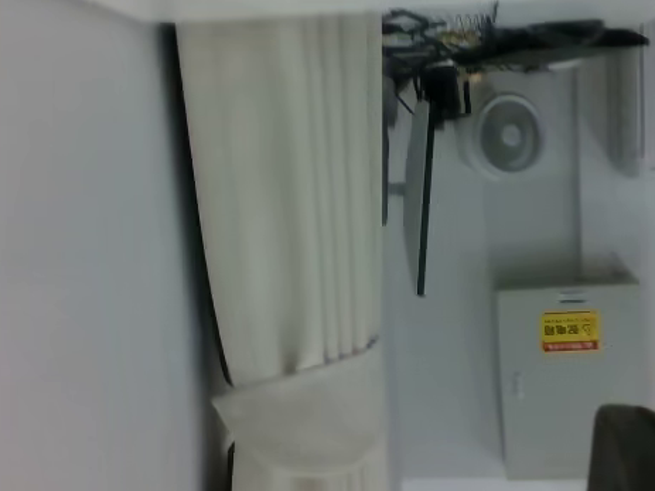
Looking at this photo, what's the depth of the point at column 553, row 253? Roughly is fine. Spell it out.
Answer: three thousand one hundred one millimetres
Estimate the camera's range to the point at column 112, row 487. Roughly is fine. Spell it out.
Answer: six hundred twenty-six millimetres
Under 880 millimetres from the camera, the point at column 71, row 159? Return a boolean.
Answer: true
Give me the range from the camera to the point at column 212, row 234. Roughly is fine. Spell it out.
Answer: eight hundred seven millimetres
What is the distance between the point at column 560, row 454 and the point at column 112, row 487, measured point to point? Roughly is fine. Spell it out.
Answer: two thousand six hundred ninety-six millimetres
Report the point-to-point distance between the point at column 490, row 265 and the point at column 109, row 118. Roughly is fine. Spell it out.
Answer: two thousand six hundred twenty-four millimetres
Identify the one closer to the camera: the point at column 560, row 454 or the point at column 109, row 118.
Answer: the point at column 109, row 118
